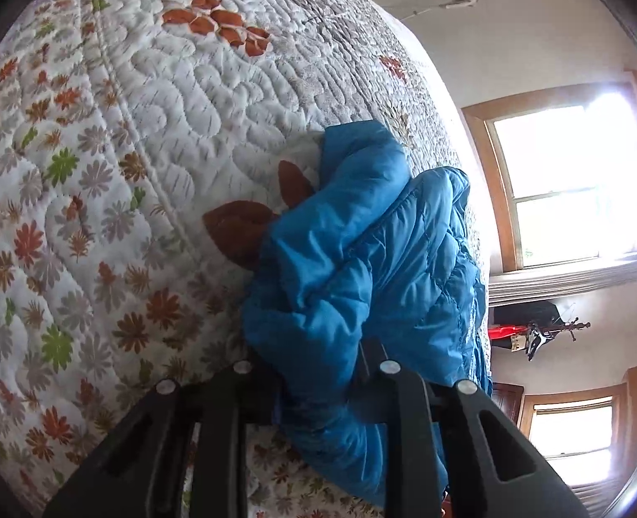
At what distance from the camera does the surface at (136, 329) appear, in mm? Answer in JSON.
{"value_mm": 67}
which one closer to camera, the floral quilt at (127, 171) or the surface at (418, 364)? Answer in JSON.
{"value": "floral quilt at (127, 171)"}
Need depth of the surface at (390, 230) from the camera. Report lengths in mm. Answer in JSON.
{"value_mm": 111}
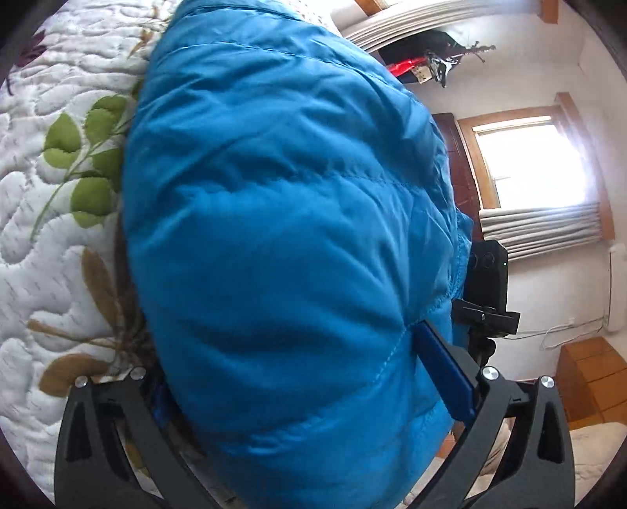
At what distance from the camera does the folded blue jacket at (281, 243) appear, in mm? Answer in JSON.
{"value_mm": 59}
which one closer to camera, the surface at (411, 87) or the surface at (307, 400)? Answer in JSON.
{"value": "surface at (307, 400)"}
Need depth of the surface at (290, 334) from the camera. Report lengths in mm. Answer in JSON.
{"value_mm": 60}
